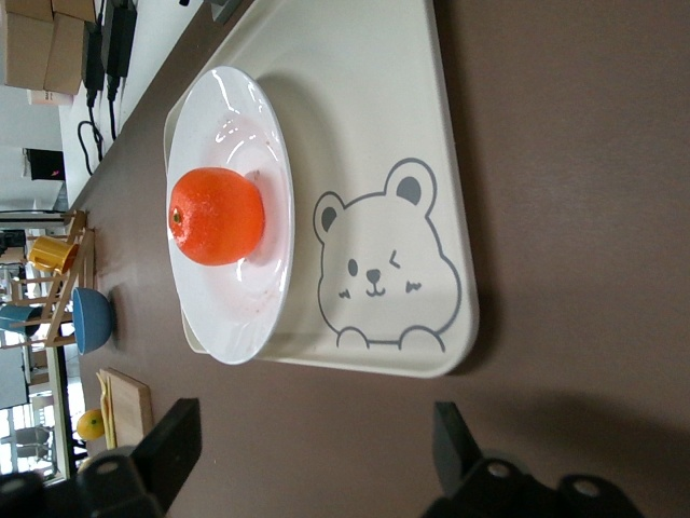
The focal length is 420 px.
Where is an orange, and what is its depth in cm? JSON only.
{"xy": [217, 207], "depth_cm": 29.5}
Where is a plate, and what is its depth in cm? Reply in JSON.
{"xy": [226, 128], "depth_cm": 34.8}
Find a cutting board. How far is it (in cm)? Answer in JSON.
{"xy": [133, 414], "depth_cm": 68.8}
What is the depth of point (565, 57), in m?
0.161
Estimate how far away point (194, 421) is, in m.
0.147
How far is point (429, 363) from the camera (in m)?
0.216
